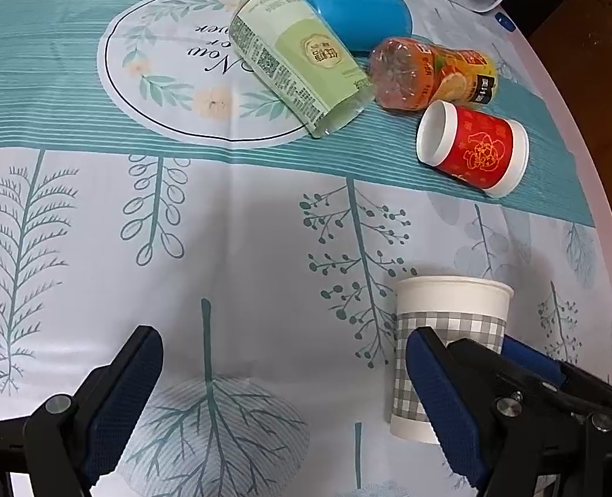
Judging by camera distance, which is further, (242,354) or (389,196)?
(389,196)

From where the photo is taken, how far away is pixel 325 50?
208 millimetres

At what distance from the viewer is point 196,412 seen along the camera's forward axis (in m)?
0.17

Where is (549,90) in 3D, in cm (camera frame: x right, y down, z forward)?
(45.1, -28.0, 50.4)

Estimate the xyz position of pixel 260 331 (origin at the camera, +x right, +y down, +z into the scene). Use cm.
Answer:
(-2.4, 4.5, 19.2)

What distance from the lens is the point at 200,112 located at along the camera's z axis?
0.744ft

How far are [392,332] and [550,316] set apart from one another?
0.20m

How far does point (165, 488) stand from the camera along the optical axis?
14.4 cm

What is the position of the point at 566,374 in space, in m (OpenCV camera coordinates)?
(0.157, 0.076, 0.166)

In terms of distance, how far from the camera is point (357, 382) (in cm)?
20.2

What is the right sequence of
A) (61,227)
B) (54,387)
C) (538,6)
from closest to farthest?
1. (54,387)
2. (61,227)
3. (538,6)

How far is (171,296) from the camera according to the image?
0.18 m

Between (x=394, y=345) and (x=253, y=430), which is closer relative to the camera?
(x=253, y=430)

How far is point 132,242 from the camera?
0.599 ft

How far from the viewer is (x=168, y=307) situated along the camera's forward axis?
0.585 feet

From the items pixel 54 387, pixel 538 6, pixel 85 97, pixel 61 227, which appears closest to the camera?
pixel 54 387

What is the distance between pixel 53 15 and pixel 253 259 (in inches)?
11.12

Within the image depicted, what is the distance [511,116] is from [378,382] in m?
0.38

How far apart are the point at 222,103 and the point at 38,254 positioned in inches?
6.19

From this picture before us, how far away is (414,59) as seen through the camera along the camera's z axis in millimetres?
243

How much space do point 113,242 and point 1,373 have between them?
0.10 metres

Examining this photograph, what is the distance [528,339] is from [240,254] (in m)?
0.25

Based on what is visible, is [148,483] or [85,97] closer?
[148,483]
